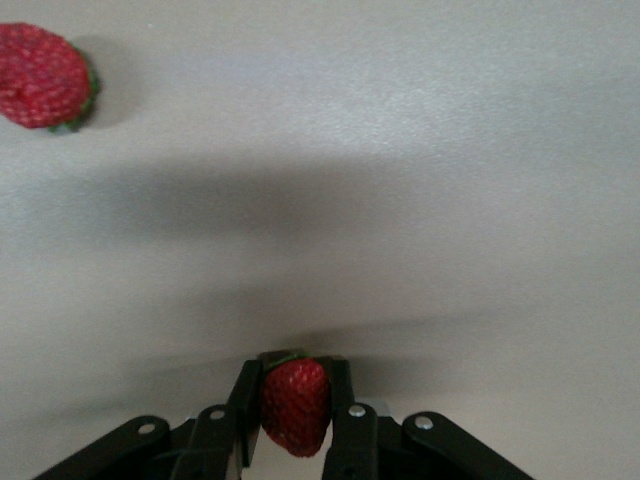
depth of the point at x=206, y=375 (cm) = 16.2
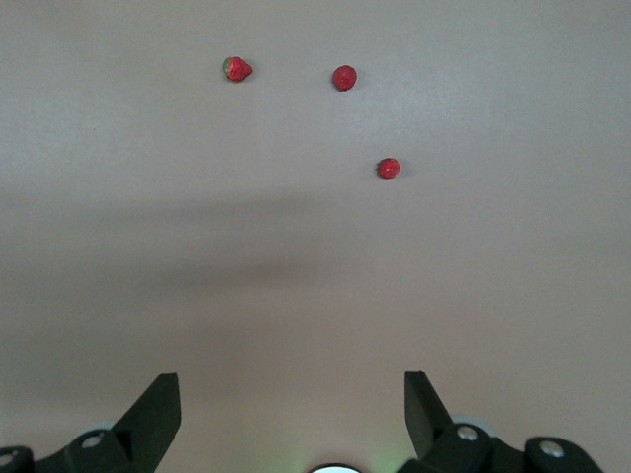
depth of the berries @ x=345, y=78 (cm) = 51.8
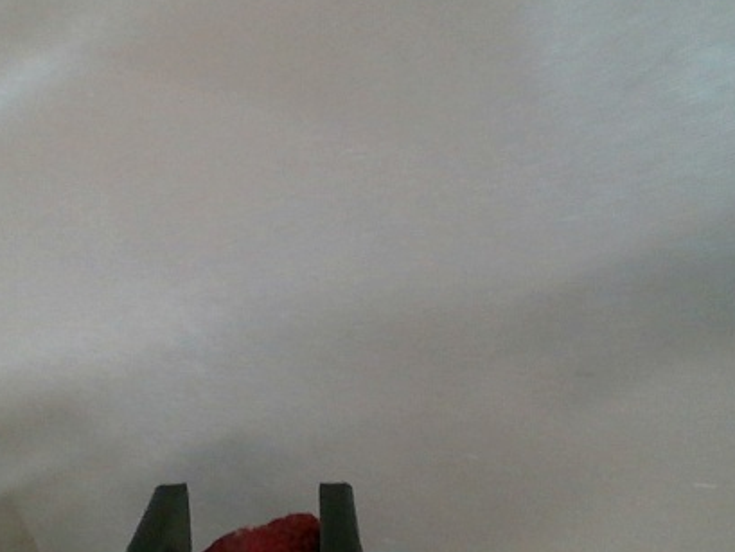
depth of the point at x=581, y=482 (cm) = 28.0
